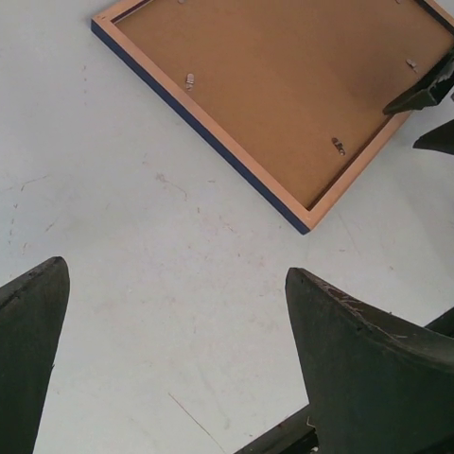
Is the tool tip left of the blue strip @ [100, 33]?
No
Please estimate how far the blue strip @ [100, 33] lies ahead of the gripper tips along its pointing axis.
About 382 mm
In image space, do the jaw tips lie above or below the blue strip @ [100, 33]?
Below
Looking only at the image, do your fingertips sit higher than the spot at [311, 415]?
Yes
